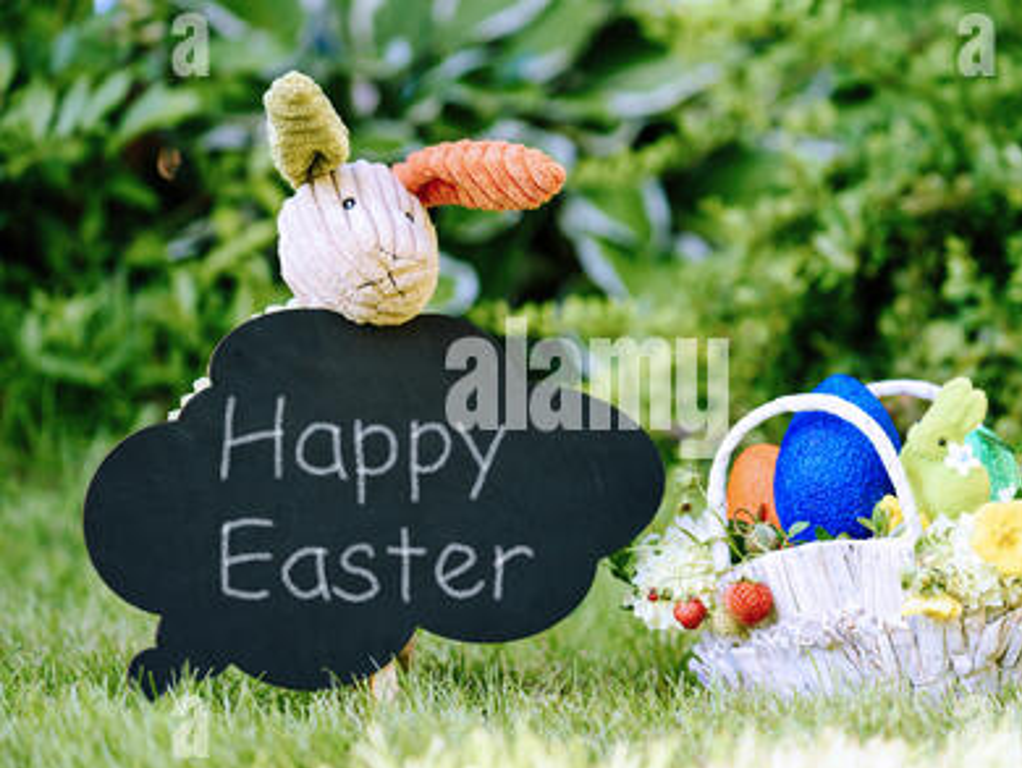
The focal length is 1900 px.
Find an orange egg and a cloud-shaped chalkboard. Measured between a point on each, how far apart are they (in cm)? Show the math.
Orange egg: at (753, 483), depth ≈ 114.9 cm
Cloud-shaped chalkboard: at (362, 504), depth ≈ 108.4 cm
Gap in the image plane ≈ 22.8 cm
Depth gap = 114.9 - 108.4 = 6.5 cm
Total distance = √(gap in the image plane² + depth gap²) = √(22.8² + 6.5²) = 23.7 cm
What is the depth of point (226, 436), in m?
1.08
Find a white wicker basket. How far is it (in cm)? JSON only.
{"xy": [860, 598], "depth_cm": 104.5}
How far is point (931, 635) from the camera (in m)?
1.04
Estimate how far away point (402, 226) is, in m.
1.05
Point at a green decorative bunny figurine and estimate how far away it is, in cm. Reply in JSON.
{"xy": [947, 452], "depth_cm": 109.1}
